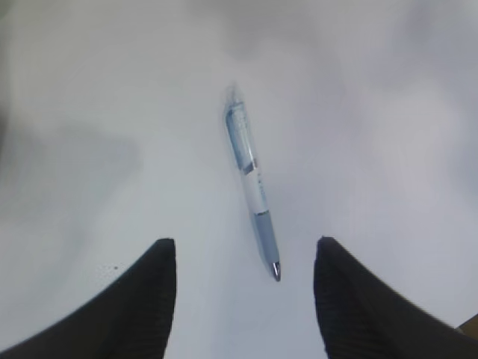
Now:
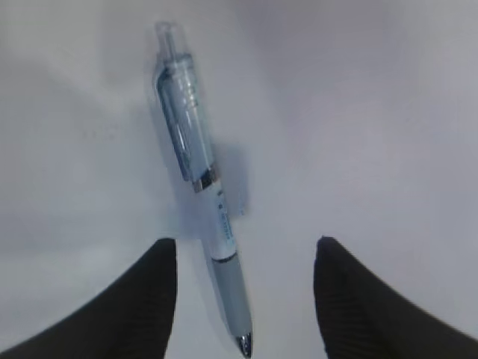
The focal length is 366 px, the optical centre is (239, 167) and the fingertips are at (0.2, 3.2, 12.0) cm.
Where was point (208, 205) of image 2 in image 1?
[251, 181]
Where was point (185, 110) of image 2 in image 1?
[240, 129]
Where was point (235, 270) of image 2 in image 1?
[267, 219]
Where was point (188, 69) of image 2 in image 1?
[242, 109]
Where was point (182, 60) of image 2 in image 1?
[239, 105]
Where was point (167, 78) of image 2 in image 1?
[231, 114]
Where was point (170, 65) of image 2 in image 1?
[233, 108]
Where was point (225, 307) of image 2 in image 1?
[262, 244]
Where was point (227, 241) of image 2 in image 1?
[263, 202]
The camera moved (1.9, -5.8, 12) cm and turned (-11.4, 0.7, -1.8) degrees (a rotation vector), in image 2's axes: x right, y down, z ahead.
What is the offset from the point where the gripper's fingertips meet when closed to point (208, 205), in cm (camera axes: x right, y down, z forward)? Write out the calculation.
Same point in image 1: (251, 181)
Lens distortion: small
Corrected for the turn = (251, 181) rotated by (11.4, -0.7, 1.8) degrees = (247, 108)
Shift in y = 108 − 205 = -97 px
Pixels from centre = 108 − 167 = -59 px
Depth = (focal length × move down − pixels from centre × move ahead) ÷ shift = (366 × (-5.8) − (-59) × 12) ÷ (-97) = (-2122.8 − (-708)) ÷ (-97) = -1414.8 ÷ (-97) = 14.6 cm
Right of the camera = (x − centre x) × depth ÷ focal length = (208 − 239) × 14.6 ÷ 366 = -1.2 cm
Down from the camera = (y − centre y) × depth ÷ focal length = (205 − 167) × 14.6 ÷ 366 = 1.5 cm
From the fingertips = (right, down, depth) − fingertips = (-1.2, 1.5, 14.6) − (0.2, 3.2, 12.0) = (-1.4, -1.7, 2.6) cm
Between the fingers? no
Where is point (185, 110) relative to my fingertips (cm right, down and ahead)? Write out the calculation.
Same point in image 1: (240, 129)
Lens distortion: small
Corrected for the turn = (240, 129) rotated by (11.4, -0.7, 1.8) degrees = (238, 53)
Shift in y = 53 − 110 = -57 px
Pixels from centre = 53 − 167 = -114 px
Depth = (focal length × move down − pixels from centre × move ahead) ÷ shift = (366 × (-5.8) − (-114) × 12) ÷ (-57) = (-2122.8 − (-1368)) ÷ (-57) = -754.8 ÷ (-57) = 13.2 cm
Right of the camera = (x − centre x) × depth ÷ focal length = (185 − 239) × 13.2 ÷ 366 = -1.9 cm
Down from the camera = (y − centre y) × depth ÷ focal length = (110 − 167) × 13.2 ÷ 366 = -2.1 cm
From the fingertips = (right, down, depth) − fingertips = (-1.9, -2.1, 13.2) − (0.2, 3.2, 12.0) = (-2.1, -5.3, 1.2) cm
Between the fingers? no
